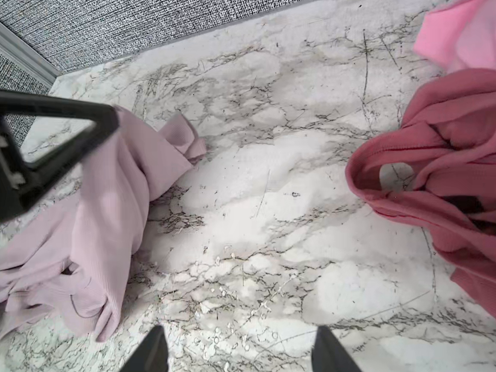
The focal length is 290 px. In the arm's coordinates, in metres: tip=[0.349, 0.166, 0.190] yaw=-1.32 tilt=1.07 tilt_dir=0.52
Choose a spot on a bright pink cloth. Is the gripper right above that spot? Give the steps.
Bright pink cloth: pixel (61, 267)
Spot straight below the gripper: (335, 354)
Error right in the image ≈ -0.334 m
Error up in the image ≈ 0.100 m
Image right, in the arm's axes = (cos(yaw), sin(yaw)) = (cos(-1.32), sin(-1.32)) = (0.248, -0.969)
Image up, in the arm's axes = (-sin(yaw), cos(yaw)) = (0.969, 0.248)
Move = error right · image right + error up · image up = -0.334 · (0.248, -0.969) + 0.100 · (0.969, 0.248) = (0.014, 0.348) m
New position = tip + move = (0.349, 0.166) + (0.014, 0.348) = (0.363, 0.514) m
Length of the move = √(0.014² + 0.348²) = 0.348 m
Lined up (within 0.02 m)? 0.348 ≥ 0.02, so no
